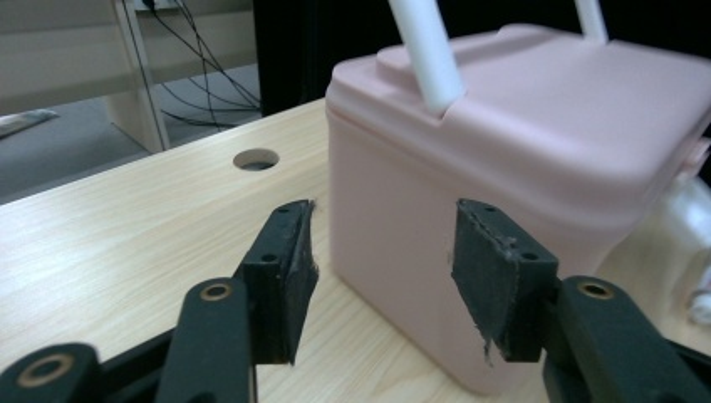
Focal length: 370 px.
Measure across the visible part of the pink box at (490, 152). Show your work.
Physical size ≈ 15.0 cm
Endpoints: (360, 57), (616, 244)
Size in the image = √((616 − 360)² + (244 − 57)²) = 317 px
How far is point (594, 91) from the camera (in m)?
0.17
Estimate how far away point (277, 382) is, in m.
0.20
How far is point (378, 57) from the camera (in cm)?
18.2
